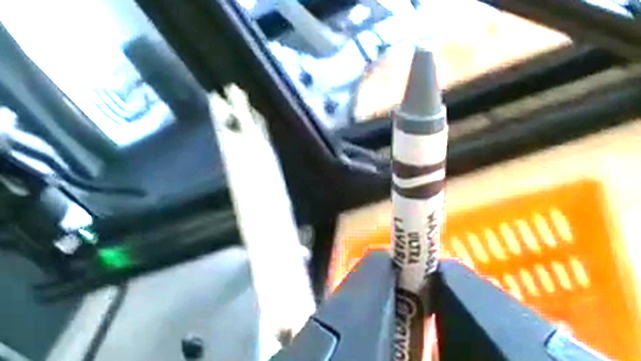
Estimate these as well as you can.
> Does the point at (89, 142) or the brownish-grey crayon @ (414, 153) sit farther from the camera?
the point at (89, 142)
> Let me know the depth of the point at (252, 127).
31.4 cm
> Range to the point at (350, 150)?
34.7 cm
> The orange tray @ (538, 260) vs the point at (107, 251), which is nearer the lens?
the orange tray @ (538, 260)
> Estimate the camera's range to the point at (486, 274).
23.5 cm
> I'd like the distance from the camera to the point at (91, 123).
150.8 cm
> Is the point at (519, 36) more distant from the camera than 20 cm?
yes
